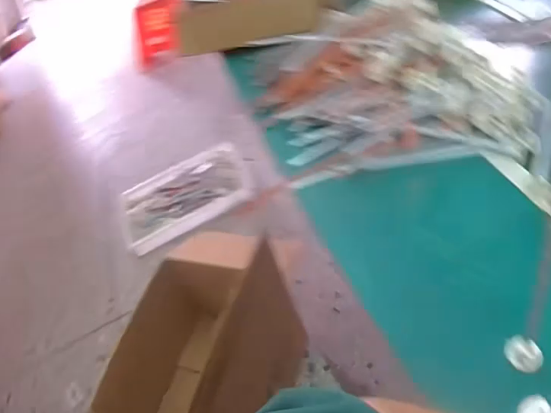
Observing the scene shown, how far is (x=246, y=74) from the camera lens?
3.606ft

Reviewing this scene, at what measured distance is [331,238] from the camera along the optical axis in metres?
0.683

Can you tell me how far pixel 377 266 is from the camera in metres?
0.612

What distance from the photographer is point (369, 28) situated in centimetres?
88.5

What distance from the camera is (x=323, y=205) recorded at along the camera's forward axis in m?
0.732

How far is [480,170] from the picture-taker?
673mm

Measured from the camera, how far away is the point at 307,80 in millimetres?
902
